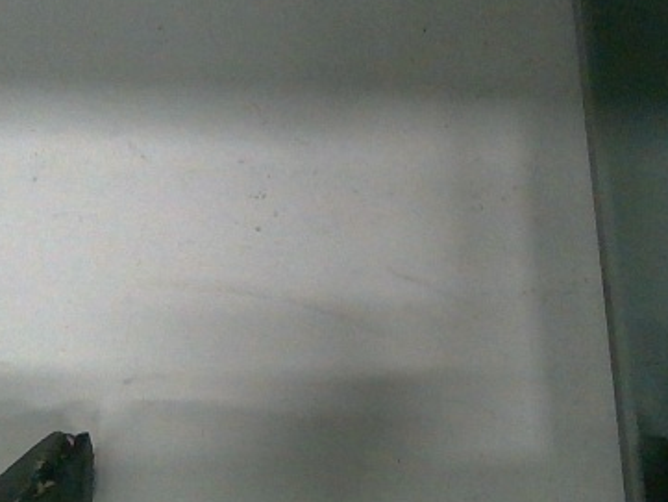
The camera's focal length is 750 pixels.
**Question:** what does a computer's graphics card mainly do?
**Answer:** it handles drawing images and video so they can be shown on a screen.

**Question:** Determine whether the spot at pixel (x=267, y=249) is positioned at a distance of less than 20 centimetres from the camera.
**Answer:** yes

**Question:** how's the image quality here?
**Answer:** it's dim, grainy and a bit soft, with blurry shadows across the pale surface.

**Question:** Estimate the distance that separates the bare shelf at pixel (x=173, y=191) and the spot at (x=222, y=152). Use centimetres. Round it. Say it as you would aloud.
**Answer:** one centimetre

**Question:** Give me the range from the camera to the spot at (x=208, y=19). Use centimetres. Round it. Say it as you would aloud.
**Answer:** twelve centimetres

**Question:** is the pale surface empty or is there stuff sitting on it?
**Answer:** it looks empty, with just some specks and faint marks on it.

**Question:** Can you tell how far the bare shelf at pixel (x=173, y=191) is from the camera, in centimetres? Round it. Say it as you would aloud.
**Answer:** eleven centimetres

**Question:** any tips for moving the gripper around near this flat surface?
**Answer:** go slowly and keep the fingertip from scraping the surface, since it already has some faint marks.

